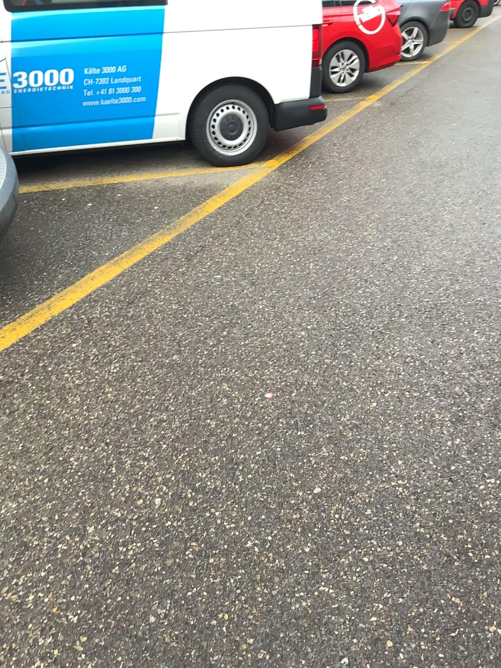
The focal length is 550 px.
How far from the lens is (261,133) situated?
187 inches

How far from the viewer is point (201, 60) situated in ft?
14.1

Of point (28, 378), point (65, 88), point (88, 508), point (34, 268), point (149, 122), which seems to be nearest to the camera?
point (88, 508)

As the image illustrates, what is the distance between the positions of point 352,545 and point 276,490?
0.31 m

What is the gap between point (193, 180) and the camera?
452cm

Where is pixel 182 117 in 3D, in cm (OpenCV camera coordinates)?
(-53, -167, 443)

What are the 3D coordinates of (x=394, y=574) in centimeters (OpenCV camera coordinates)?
(41, 71, 158)

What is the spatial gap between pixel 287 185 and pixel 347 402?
8.48 feet

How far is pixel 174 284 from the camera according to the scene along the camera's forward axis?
3.07 meters

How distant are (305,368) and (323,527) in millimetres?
823

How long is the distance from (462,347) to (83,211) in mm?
2771

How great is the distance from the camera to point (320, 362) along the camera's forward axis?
2.44 meters

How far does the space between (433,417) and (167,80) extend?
11.0 ft

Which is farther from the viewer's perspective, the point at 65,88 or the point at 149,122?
the point at 149,122

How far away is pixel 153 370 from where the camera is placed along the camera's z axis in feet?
7.89

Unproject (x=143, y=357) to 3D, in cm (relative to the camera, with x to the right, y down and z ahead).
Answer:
(-47, 14, 249)

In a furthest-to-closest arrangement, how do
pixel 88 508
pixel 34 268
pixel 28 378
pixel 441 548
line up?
pixel 34 268
pixel 28 378
pixel 88 508
pixel 441 548

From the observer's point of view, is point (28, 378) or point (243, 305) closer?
point (28, 378)

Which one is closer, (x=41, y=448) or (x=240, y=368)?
(x=41, y=448)

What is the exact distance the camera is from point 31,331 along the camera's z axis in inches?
105

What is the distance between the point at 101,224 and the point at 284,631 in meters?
2.98

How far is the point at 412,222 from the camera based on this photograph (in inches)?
146

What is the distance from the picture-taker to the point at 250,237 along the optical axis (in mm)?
3586
